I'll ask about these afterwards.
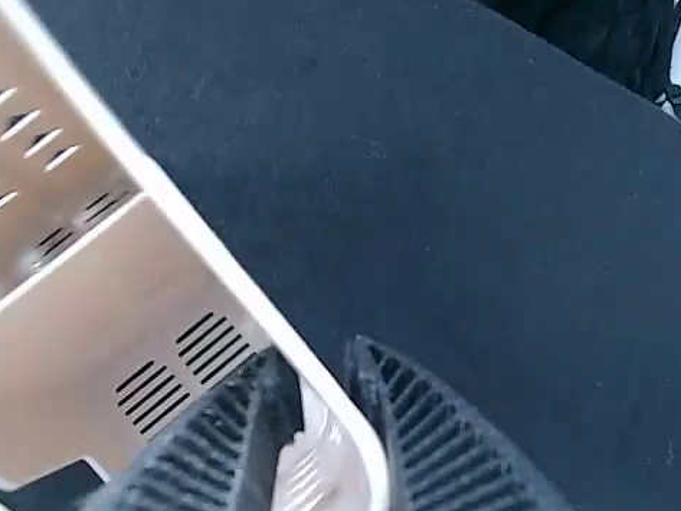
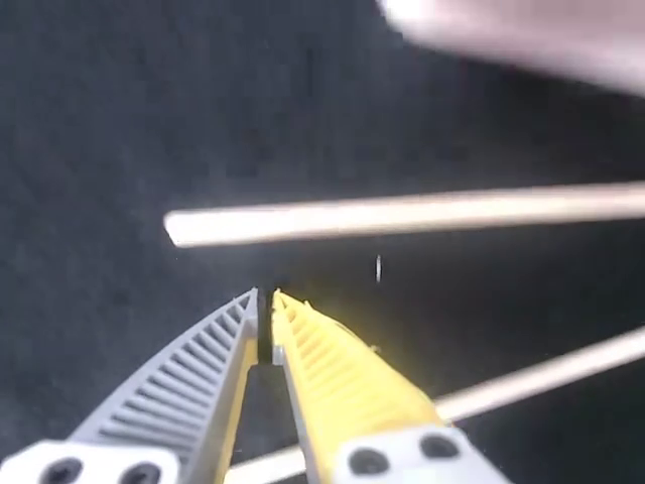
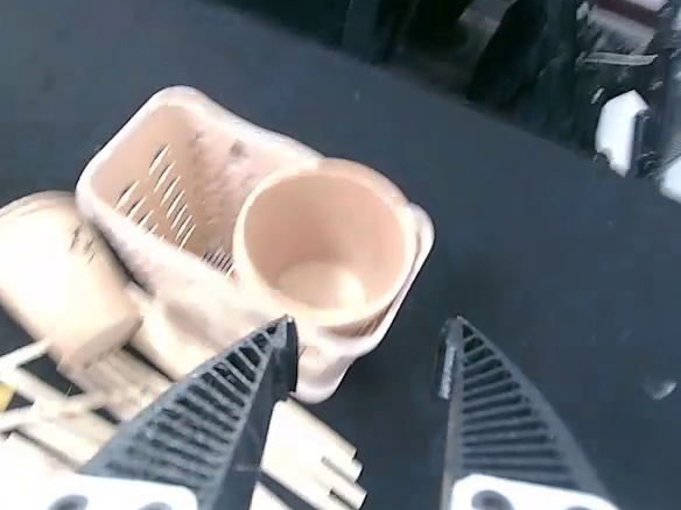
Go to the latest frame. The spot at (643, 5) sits 132 cm from the camera.
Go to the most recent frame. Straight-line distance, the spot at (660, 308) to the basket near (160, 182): 37 cm.
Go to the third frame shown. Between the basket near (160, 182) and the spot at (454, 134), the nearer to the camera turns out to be the basket near (160, 182).
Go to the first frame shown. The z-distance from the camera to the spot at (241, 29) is 31 cm.
